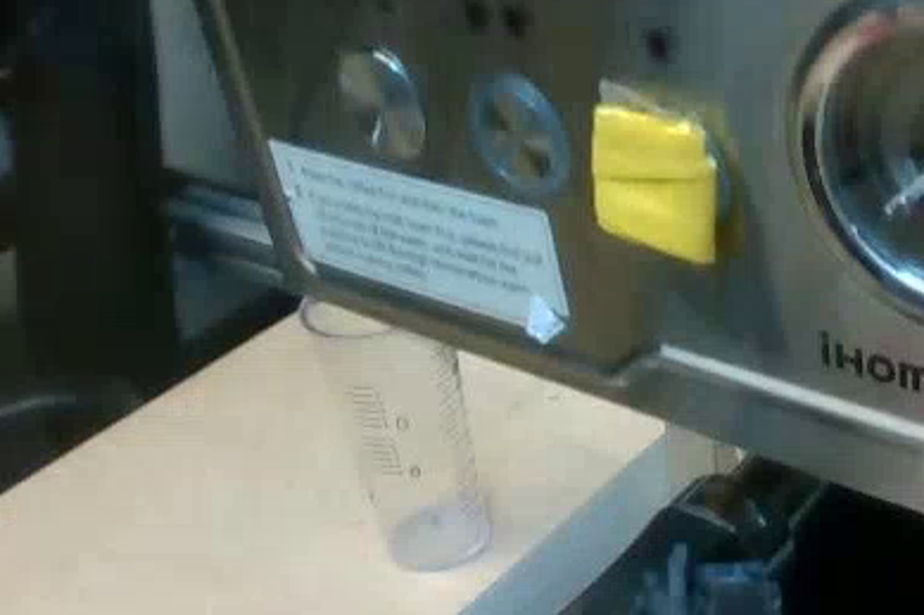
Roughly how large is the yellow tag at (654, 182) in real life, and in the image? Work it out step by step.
Actual size ≈ 2.0 cm
Edge pixels: (654, 108), (654, 250)
Size in pixels = 250 - 108 = 142 px
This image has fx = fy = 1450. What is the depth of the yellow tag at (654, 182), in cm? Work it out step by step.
Distance = focal length · actual size / size in pixels = 1450 · 2.0 / 142 = 20.4 cm
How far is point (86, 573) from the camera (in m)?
0.591
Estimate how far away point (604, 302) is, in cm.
21.8
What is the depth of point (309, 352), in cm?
71.9
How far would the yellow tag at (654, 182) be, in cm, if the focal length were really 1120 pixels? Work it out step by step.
Distance = focal length · actual size / size in pixels = 1120 · 2.0 / 142 = 15.8 cm
